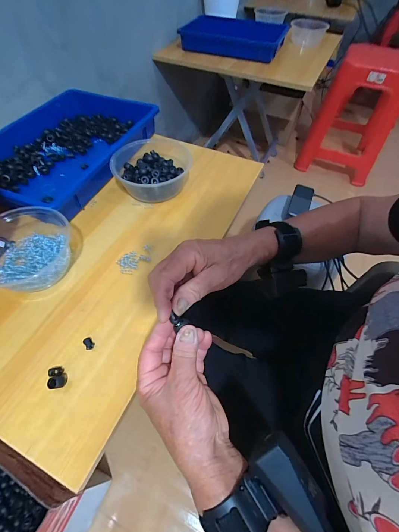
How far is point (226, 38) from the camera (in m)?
0.97
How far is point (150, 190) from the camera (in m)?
0.47
